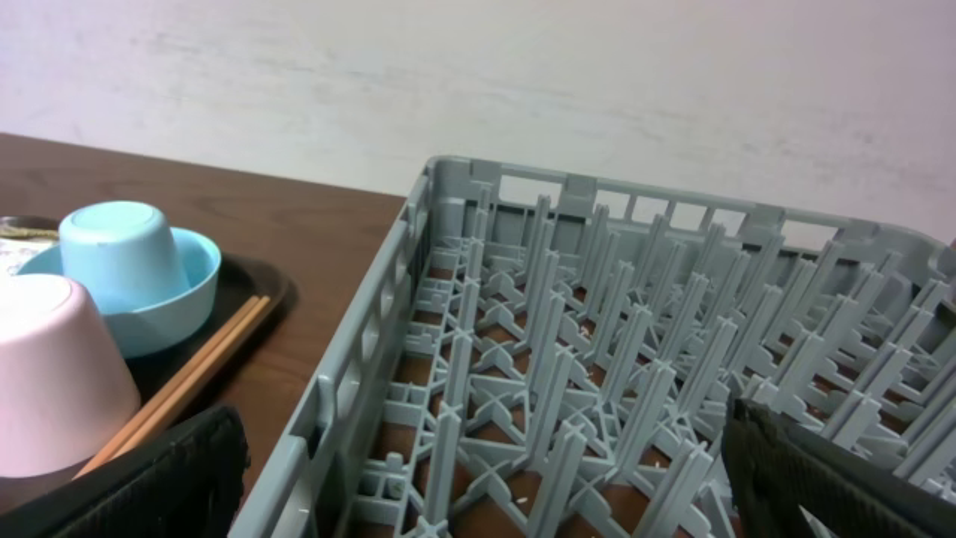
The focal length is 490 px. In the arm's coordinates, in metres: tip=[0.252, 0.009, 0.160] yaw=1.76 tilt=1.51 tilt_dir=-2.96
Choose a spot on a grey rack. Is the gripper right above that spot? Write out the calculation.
Grey rack: pixel (475, 404)
Where the gripper would land: below the image
Offset right in the image ≈ 0.016 m
Offset up in the image ≈ 0.166 m
Image right, in the arm's axes = (cos(yaw), sin(yaw)) = (cos(1.76), sin(1.76)) = (-0.188, 0.982)
Image up, in the arm's axes = (-sin(yaw), cos(yaw)) = (-0.982, -0.188)
Move = offset right * image right + offset up * image up = 0.016 * (-0.188, 0.982) + 0.166 * (-0.982, -0.188) = (-0.166, -0.015) m
Goal = tip + move = (0.252, 0.009) + (-0.166, -0.015) = (0.086, -0.006) m
Distance to move = sqrt((-0.166)^2 + (-0.015)^2) = 0.167 m
Lined up (within 0.02 m)? 0.167 >= 0.02, so no
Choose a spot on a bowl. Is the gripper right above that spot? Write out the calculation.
Bowl: pixel (67, 387)
Where the gripper would land: below the image
Offset right in the image ≈ -0.190 m
Offset up in the image ≈ 0.111 m
Image right, in the arm's axes = (cos(yaw), sin(yaw)) = (cos(1.76), sin(1.76)) = (-0.188, 0.982)
Image up, in the arm's axes = (-sin(yaw), cos(yaw)) = (-0.982, -0.188)
Move = offset right * image right + offset up * image up = -0.190 * (-0.188, 0.982) + 0.111 * (-0.982, -0.188) = (-0.073, -0.207) m
Goal = tip + move = (0.252, 0.009) + (-0.073, -0.207) = (0.179, -0.198) m
Distance to move = sqrt((-0.073)^2 + (-0.207)^2) = 0.219 m
Lined up (within 0.02 m)? 0.219 >= 0.02, so no
